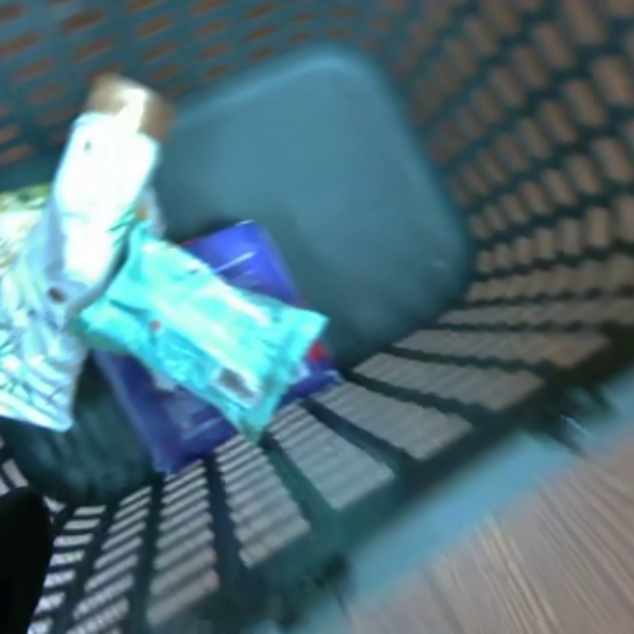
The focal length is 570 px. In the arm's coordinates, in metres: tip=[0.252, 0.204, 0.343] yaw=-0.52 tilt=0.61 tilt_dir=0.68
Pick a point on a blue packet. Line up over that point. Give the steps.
Blue packet: at (222, 397)
Going straight down, the gripper lands at: (234, 421)
Offset right in the picture: about -0.007 m
Offset up in the picture: about 0.014 m
Picture right, in the arm's axes = (cos(yaw), sin(yaw)) = (cos(-0.52), sin(-0.52)) = (0.868, -0.497)
Picture up, in the arm's axes = (-sin(yaw), cos(yaw)) = (0.497, 0.868)
Move = offset right * picture right + offset up * picture up = -0.007 * (0.868, -0.497) + 0.014 * (0.497, 0.868) = (0.001, 0.016) m
Goal = tip + move = (0.252, 0.204) + (0.001, 0.016) = (0.253, 0.220) m
Distance to move = sqrt(0.001^2 + 0.016^2) = 0.016 m
Lined up already (within 0.02 m)? 0.016 < 0.02, so yes
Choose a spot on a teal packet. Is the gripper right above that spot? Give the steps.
Teal packet: at (206, 326)
Going straight down, the gripper lands at: (234, 421)
Offset right in the picture: about -0.017 m
Offset up in the picture: about 0.055 m
Picture right, in the arm's axes = (cos(yaw), sin(yaw)) = (cos(-0.52), sin(-0.52)) = (0.868, -0.497)
Picture up, in the arm's axes = (-sin(yaw), cos(yaw)) = (0.497, 0.868)
Move = offset right * picture right + offset up * picture up = -0.017 * (0.868, -0.497) + 0.055 * (0.497, 0.868) = (0.013, 0.056) m
Goal = tip + move = (0.252, 0.204) + (0.013, 0.056) = (0.265, 0.260) m
Distance to move = sqrt(0.013^2 + 0.056^2) = 0.057 m
Lined up (within 0.02 m)? 0.057 >= 0.02, so no
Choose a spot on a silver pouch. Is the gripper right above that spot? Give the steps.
Silver pouch: at (57, 265)
Going straight down, the gripper lands at: (234, 421)
Offset right in the picture: about -0.102 m
Offset up in the picture: about 0.087 m
Picture right, in the arm's axes = (cos(yaw), sin(yaw)) = (cos(-0.52), sin(-0.52)) = (0.868, -0.497)
Picture up, in the arm's axes = (-sin(yaw), cos(yaw)) = (0.497, 0.868)
Move = offset right * picture right + offset up * picture up = -0.102 * (0.868, -0.497) + 0.087 * (0.497, 0.868) = (-0.045, 0.126) m
Goal = tip + move = (0.252, 0.204) + (-0.045, 0.126) = (0.207, 0.330) m
Distance to move = sqrt((-0.045)^2 + 0.126^2) = 0.134 m
Lined up (within 0.02 m)? 0.134 >= 0.02, so no
